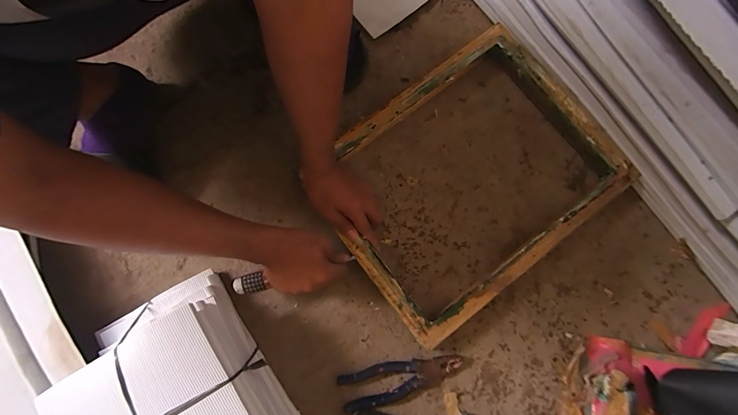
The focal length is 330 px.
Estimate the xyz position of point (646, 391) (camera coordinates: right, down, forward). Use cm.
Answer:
(40.6, 27.0, 48.6)

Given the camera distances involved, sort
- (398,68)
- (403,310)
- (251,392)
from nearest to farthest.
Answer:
(251,392) < (403,310) < (398,68)

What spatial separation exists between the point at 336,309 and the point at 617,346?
0.444 m

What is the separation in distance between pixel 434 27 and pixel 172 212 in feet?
1.798

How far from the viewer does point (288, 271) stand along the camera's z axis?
1.466 feet

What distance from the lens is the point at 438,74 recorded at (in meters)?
0.567

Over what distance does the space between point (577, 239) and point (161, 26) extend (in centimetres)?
82.2

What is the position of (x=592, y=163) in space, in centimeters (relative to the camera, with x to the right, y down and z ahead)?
(38.0, -7.4, 56.5)

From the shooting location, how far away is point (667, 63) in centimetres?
46.8

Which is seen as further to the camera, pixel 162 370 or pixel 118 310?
pixel 118 310

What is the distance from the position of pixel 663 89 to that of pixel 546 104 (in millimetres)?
150

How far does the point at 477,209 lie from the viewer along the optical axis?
57.0cm

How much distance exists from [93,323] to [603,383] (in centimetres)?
75.5

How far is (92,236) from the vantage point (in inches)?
12.20

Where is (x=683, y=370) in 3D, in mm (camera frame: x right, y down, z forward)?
(454, 236, 479)

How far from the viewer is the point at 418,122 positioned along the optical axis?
595mm

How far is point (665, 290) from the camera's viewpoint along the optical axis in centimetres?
53.8

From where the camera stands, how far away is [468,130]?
1.937ft

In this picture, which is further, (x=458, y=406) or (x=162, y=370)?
(x=458, y=406)

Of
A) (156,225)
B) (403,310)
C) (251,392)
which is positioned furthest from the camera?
(403,310)

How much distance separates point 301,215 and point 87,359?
1.173 feet

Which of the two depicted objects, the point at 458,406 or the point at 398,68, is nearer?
the point at 458,406

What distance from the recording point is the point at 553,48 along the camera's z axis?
0.557 m
